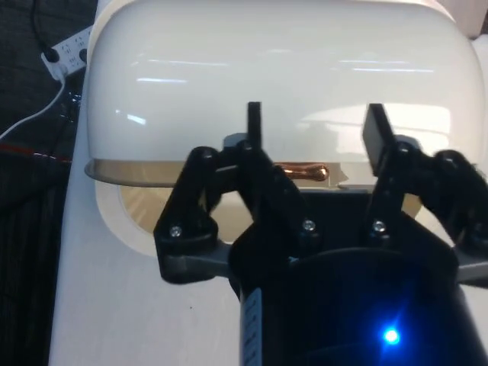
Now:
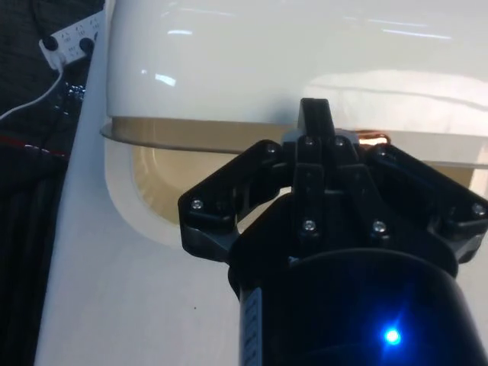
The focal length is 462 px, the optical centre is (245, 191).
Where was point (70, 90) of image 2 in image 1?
[73, 99]
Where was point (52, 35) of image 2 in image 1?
[53, 47]
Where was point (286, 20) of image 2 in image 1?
[237, 71]
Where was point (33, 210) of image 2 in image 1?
[44, 216]
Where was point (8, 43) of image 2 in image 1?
[11, 57]
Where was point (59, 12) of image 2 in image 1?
[59, 25]
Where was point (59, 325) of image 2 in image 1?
[68, 329]
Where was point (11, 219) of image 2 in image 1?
[24, 226]
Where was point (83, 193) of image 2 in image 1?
[83, 208]
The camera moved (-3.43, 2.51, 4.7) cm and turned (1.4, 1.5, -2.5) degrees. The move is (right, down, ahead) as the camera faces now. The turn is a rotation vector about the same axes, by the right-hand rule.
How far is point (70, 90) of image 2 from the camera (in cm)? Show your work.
Same point in image 1: (73, 99)
Lens distortion: small
Without the rotation = (73, 99) rotated by (-1.4, -1.5, 2.5) degrees = (64, 102)
Disparity in y = 102 - 90 = 12 px
Pixels from centre = 102 - 191 = -89 px
Depth = (focal length × move down - pixels from centre × move ahead) / disparity = (462 × 2.51 - (-89) × 4.7) / 12 = (1159.62 - (-418.3)) / 12 = 1577.92 / 12 = 131.5 cm
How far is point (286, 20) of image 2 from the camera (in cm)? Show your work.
Same point in image 1: (237, 71)
Lens distortion: small
Without the rotation = (237, 71) rotated by (-1.4, -1.5, 2.5) degrees = (230, 82)
Disparity in y = 82 - 20 = 62 px
Pixels from centre = 82 - 191 = -109 px
Depth = (focal length × move down - pixels from centre × move ahead) / disparity = (462 × 2.51 - (-109) × 4.7) / 62 = (1159.62 - (-512.3)) / 62 = 1671.92 / 62 = 27.0 cm
